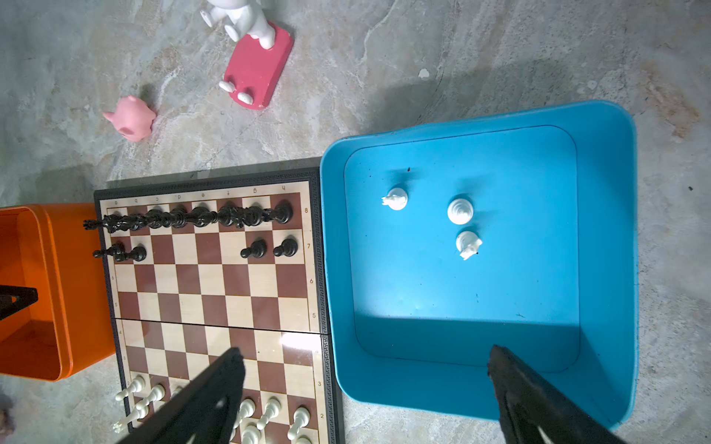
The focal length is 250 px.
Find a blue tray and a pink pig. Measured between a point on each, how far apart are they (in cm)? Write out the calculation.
Blue tray: pixel (541, 296), depth ≈ 19.8 cm
Pink pig: pixel (132, 119), depth ≈ 26.1 cm
Difference across the image ≈ 41.3 cm
Depth difference = 26.1 - 19.8 = 6.3 cm
Distance = √(difference across the image² + depth difference²) = √(41.3² + 6.3²) = 41.8 cm
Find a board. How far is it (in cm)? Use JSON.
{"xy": [196, 301], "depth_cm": 26.8}
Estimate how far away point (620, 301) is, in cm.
14.7
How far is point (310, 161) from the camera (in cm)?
24.1
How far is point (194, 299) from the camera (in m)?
0.269
